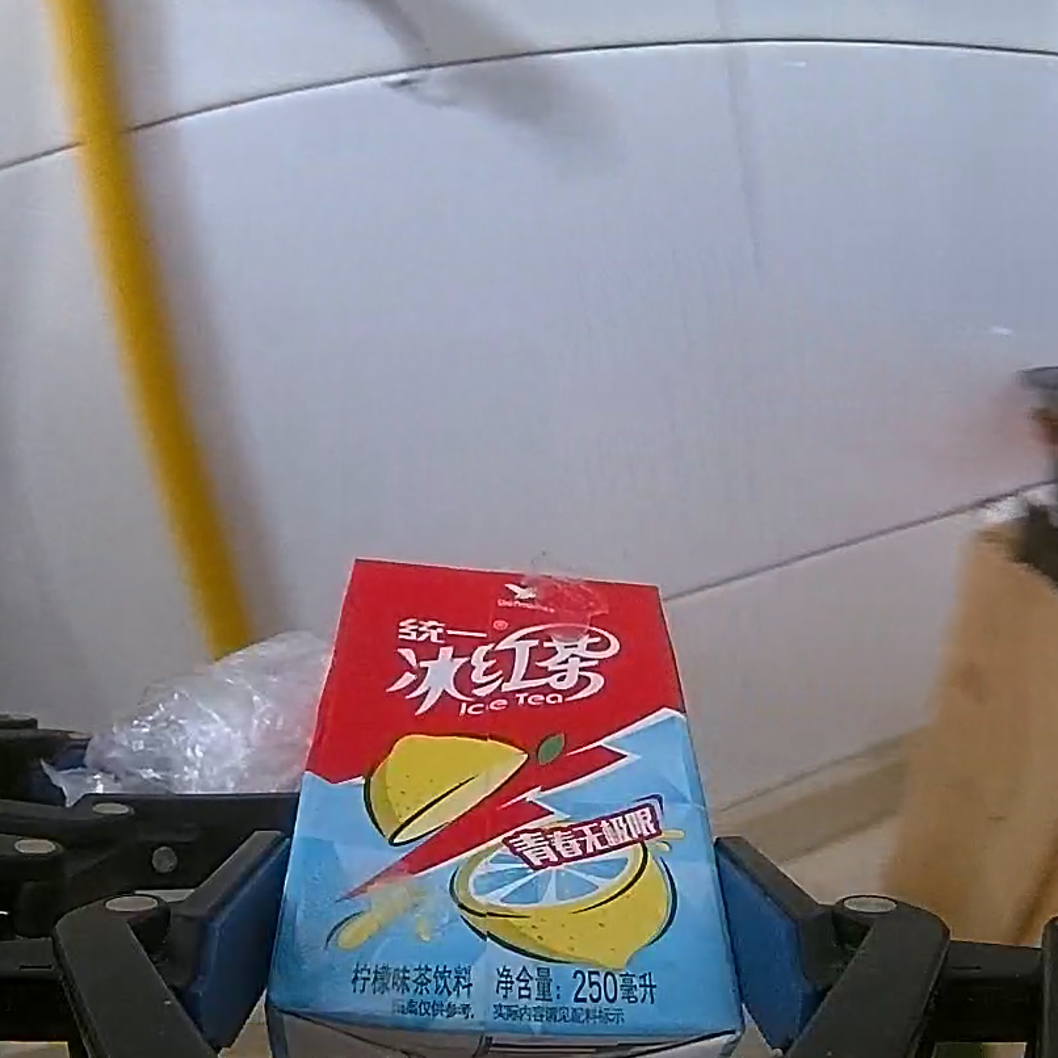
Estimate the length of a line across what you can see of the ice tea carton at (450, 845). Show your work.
Actual size: about 5.3 cm
Edges: (293, 844), (711, 849)
Size in the image = sqrt((711 - 293)^2 + (849 - 844)^2) = 418 px
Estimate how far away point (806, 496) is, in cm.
45.0
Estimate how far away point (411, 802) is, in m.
0.125
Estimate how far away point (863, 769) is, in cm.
51.0
